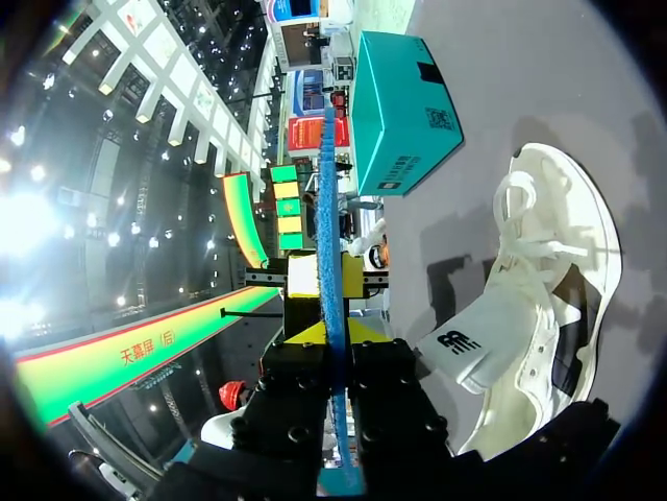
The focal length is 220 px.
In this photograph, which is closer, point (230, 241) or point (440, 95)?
point (440, 95)

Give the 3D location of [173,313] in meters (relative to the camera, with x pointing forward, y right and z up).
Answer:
(4.366, -4.305, -1.926)

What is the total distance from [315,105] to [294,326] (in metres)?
7.88

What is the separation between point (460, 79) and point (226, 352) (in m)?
8.54

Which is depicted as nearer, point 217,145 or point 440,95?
point 440,95

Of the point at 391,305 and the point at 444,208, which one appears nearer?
the point at 444,208

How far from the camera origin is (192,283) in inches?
216.24

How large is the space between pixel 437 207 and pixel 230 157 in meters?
8.21

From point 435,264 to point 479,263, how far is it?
171mm

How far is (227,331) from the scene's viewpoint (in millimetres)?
6628

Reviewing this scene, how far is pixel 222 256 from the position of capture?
6907 millimetres

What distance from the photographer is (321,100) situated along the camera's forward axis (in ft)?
21.18

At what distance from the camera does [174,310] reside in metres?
4.60

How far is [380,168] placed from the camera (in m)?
0.43

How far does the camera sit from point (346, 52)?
4.15 m

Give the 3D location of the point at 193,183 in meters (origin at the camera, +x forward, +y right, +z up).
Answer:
(5.472, -4.358, 1.707)

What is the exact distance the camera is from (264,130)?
25.635 feet

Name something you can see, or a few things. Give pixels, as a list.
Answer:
- shoe (546, 313)
- insole (331, 209)
